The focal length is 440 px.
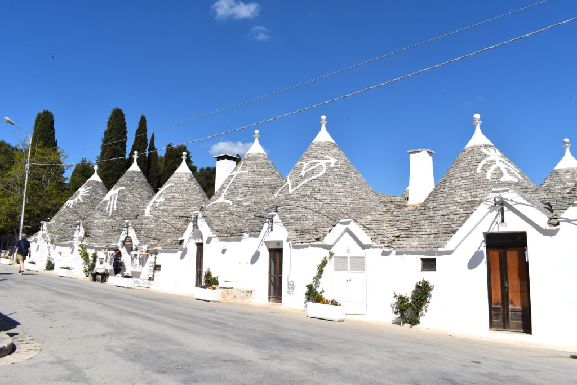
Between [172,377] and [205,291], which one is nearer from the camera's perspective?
[172,377]

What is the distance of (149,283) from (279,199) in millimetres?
9020

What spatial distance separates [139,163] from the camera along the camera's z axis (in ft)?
162

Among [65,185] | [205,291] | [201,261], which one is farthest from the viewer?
[65,185]

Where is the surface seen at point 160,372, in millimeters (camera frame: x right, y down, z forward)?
(-1724, 2418, 5984)

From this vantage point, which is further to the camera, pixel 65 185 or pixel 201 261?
pixel 65 185

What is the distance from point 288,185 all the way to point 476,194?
28.7 ft

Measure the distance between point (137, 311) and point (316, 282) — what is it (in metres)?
6.28

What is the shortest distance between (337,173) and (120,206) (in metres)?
17.8

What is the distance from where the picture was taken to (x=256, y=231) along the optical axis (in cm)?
1884

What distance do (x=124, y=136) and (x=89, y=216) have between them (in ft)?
69.0

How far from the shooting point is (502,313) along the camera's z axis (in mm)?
11930

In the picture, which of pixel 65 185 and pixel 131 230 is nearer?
pixel 131 230

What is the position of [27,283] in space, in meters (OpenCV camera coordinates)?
(-10.65, 3.73, 18.19)

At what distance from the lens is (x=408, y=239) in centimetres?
1372

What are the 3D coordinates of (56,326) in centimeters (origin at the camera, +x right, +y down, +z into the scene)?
(-489, 282, 939)

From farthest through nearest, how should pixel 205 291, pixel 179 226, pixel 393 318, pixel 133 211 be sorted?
pixel 133 211 → pixel 179 226 → pixel 205 291 → pixel 393 318

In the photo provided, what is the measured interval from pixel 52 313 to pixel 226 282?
8.37 m

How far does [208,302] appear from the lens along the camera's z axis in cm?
1698

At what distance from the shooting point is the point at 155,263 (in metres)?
24.1

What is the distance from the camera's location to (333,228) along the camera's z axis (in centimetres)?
1557

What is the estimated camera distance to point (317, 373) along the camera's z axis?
20.4ft

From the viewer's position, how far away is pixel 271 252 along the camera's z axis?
1817cm
